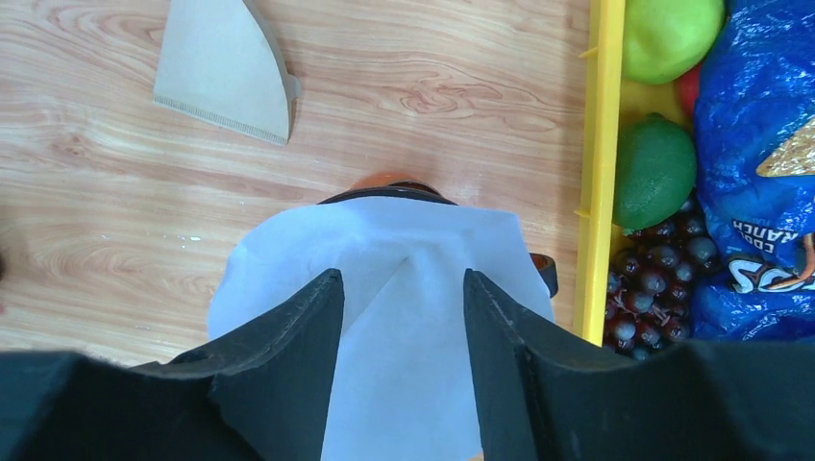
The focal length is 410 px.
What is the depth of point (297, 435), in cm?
8.7
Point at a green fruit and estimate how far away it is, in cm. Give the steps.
Location: (654, 177)
Edge pixels: (652, 224), (660, 114)
Size in the image = √((660 - 652)² + (224 - 114)²) = 110 px
Real size ≈ 8.1 cm
Distance = focal length × real size / size in the image = 410 × 8.1 / 110 = 30.2 cm
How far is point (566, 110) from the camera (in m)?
0.341
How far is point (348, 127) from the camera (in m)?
0.342
